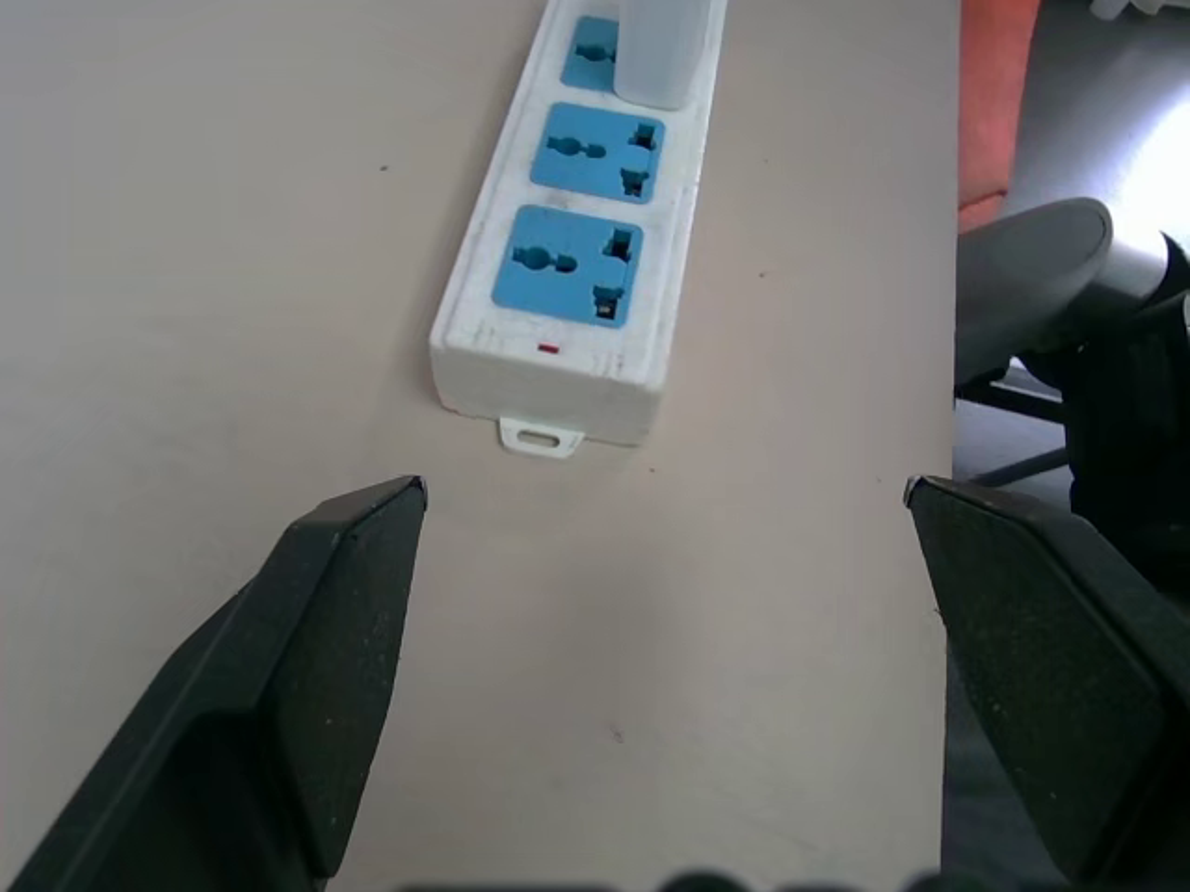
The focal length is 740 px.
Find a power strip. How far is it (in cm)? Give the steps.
Pixel: (551, 339)
Opposite edges: (477, 201), (688, 237)
Size in pixels = √((688 − 477)² + (237 − 201)²) = 214 px
Real size ≈ 5.7 cm
Distance = focal length × real size ÷ size in pixels = 740 × 5.7 ÷ 214 = 19.7 cm
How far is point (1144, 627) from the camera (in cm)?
6.3
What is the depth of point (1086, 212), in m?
0.400
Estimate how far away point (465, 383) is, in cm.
18.7
